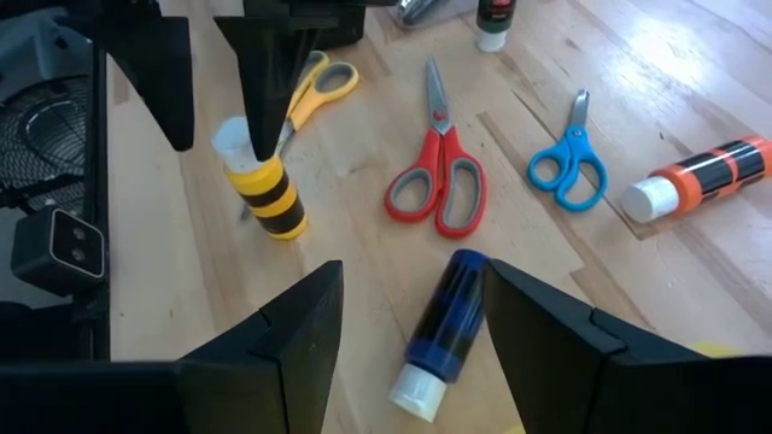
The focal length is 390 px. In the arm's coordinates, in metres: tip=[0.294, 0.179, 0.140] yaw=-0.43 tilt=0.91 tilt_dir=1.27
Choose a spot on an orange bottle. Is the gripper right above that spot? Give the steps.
Orange bottle: at (700, 175)
Going straight down, the gripper lands at: (438, 363)
Error right in the image ≈ 0.180 m
Error up in the image ≈ 0.116 m
Image right, in the arm's axes = (cos(yaw), sin(yaw)) = (cos(-0.43), sin(-0.43)) = (0.909, -0.417)
Image up, in the arm's axes = (-sin(yaw), cos(yaw)) = (0.417, 0.909)
Move = error right · image right + error up · image up = 0.180 · (0.909, -0.417) + 0.116 · (0.417, 0.909) = (0.212, 0.030) m
New position = tip + move = (0.294, 0.179) + (0.212, 0.030) = (0.506, 0.209) m
Length of the move = √(0.212² + 0.030²) = 0.214 m
Lined up (within 0.02 m)? 0.214 ≥ 0.02, so no
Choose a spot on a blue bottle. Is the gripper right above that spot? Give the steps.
Blue bottle: at (440, 315)
Going straight down, the gripper lands at: (438, 363)
Error right in the image ≈ 0.003 m
Error up in the image ≈ 0.027 m
Image right, in the arm's axes = (cos(yaw), sin(yaw)) = (cos(-0.43), sin(-0.43)) = (0.909, -0.417)
Image up, in the arm's axes = (-sin(yaw), cos(yaw)) = (0.417, 0.909)
Move = error right · image right + error up · image up = 0.003 · (0.909, -0.417) + 0.027 · (0.417, 0.909) = (0.014, 0.023) m
New position = tip + move = (0.294, 0.179) + (0.014, 0.023) = (0.308, 0.202) m
Length of the move = √(0.014² + 0.023²) = 0.027 m
Lined up (within 0.02 m)? 0.027 ≥ 0.02, so no
